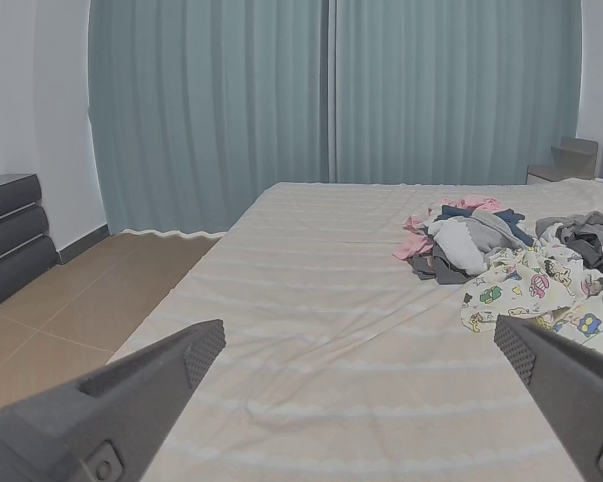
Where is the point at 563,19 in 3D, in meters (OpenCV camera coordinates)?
(1.651, -1.373, 1.006)

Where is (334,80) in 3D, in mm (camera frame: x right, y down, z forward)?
(154, -857, 1388)

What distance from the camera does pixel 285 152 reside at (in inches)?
64.45

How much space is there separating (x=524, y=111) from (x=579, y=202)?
2.694 feet

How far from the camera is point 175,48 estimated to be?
144.7cm

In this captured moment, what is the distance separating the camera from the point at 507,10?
3.527ft

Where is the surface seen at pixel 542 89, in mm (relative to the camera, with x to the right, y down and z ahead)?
(1512, -913, 1254)

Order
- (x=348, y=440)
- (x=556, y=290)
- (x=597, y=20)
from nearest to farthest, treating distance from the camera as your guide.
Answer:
(x=348, y=440), (x=556, y=290), (x=597, y=20)

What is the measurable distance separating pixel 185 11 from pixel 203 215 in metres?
1.28

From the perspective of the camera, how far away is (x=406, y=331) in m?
0.48

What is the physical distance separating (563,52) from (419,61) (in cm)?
106.1

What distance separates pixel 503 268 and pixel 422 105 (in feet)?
4.07

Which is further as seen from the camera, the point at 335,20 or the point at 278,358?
the point at 335,20

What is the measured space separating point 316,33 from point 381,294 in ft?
4.69

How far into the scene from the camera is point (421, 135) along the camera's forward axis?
4.898 feet

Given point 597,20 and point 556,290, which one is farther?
point 597,20

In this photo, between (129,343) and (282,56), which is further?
(282,56)

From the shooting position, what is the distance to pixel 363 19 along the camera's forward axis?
124.6 cm

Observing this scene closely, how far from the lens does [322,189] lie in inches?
52.93

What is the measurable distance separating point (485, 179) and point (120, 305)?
6.966 ft

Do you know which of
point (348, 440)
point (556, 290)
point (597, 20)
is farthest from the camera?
point (597, 20)

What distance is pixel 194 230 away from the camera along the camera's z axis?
1.99 metres

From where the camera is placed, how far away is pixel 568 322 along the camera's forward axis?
381 millimetres
